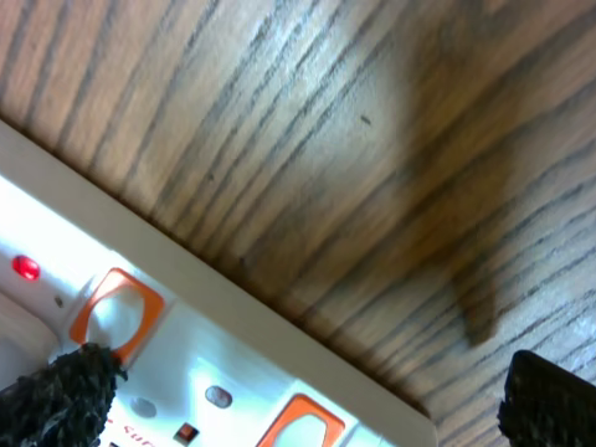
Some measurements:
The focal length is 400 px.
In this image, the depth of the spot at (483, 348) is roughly 10 centimetres.
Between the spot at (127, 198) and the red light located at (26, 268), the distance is 3 centimetres.
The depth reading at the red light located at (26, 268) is 9 centimetres.
